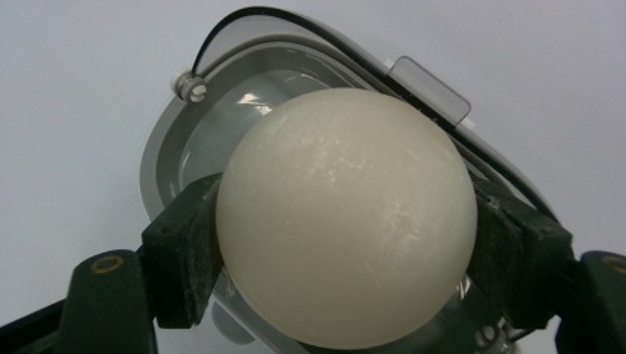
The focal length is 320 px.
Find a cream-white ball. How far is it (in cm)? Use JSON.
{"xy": [344, 217], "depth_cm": 7.1}
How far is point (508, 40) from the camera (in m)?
0.149
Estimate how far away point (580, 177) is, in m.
0.137
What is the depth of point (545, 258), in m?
0.067
